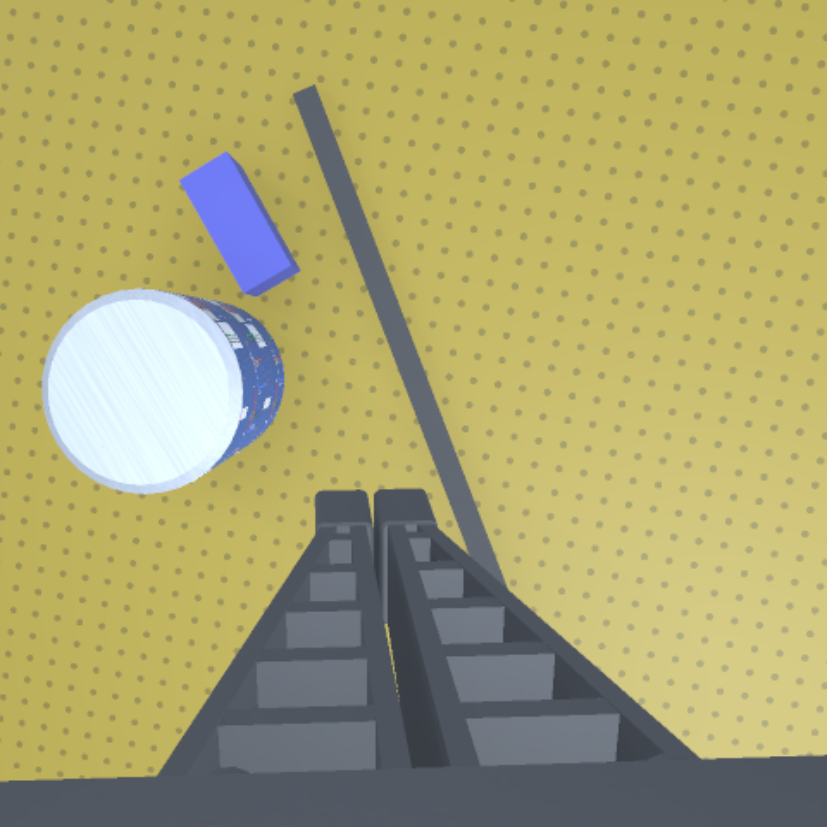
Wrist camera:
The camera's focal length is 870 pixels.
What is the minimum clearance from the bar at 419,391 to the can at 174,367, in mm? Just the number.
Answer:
49
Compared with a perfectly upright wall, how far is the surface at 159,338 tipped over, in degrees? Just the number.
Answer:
90
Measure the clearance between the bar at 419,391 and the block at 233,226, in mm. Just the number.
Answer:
26
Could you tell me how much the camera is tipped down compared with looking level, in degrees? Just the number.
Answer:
85
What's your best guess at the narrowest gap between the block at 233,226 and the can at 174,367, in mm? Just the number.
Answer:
8
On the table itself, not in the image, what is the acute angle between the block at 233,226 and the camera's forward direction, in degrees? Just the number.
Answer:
28
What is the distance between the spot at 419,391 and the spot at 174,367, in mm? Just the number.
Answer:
137
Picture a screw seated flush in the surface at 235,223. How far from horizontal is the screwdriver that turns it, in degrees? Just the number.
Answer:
90
